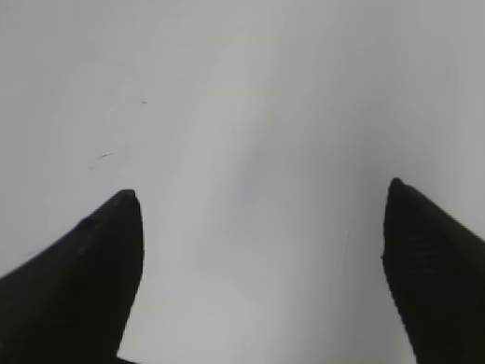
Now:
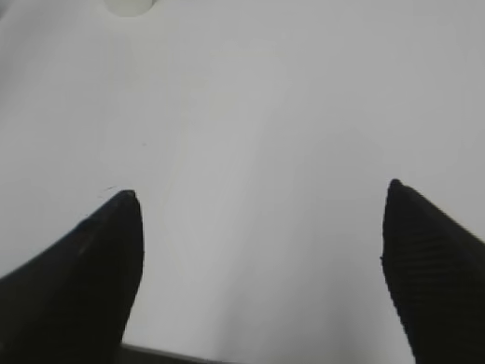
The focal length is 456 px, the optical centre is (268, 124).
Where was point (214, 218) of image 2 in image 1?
[221, 233]
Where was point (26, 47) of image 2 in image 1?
out of view
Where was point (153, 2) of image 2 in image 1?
out of view
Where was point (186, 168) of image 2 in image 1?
[191, 163]
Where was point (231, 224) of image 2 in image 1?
[241, 242]
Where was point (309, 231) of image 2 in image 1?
[332, 257]
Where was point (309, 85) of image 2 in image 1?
[352, 48]
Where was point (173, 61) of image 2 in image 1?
[180, 2]
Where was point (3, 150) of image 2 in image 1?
out of view
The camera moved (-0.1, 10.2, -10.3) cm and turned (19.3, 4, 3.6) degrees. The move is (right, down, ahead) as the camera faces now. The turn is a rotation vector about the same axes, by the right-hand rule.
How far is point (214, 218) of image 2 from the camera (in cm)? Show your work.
In image 1: (221, 233)
Lens distortion: small
With the camera's turn undone = (221, 233) rotated by (-19.3, -4, -3.6) degrees = (192, 424)
Disparity in y = 424 − 218 = 206 px
Pixels from centre = 424 − 124 = 300 px
Depth = (focal length × move down − pixels from centre × move ahead) / disparity = (456 × 10.2 − 300 × (-10.3)) / 206 = (4651.2 − (-3090)) / 206 = 7741.2 / 206 = 37.6 cm
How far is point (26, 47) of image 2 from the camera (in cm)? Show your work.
In image 1: out of view, so can't triangulate
Depth ≈ 48.8 cm
